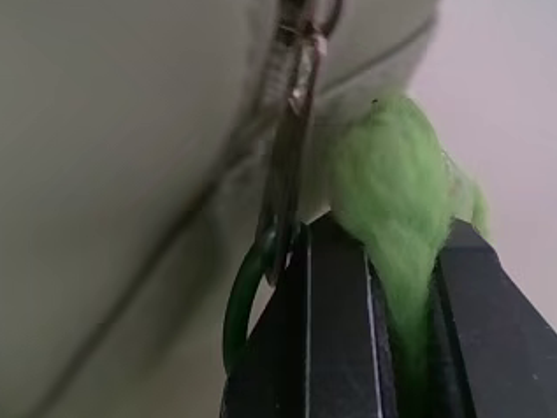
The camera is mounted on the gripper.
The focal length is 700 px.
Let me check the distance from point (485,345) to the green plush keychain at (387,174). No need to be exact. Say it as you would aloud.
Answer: twenty-one millimetres
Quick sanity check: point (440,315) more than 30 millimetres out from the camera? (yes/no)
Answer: yes
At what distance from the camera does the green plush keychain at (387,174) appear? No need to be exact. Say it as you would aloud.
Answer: seventy-four millimetres
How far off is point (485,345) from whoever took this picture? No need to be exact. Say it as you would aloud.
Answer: sixty-four millimetres
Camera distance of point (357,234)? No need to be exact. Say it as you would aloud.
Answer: seventy-five millimetres
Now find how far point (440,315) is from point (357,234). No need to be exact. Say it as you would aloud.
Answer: thirteen millimetres
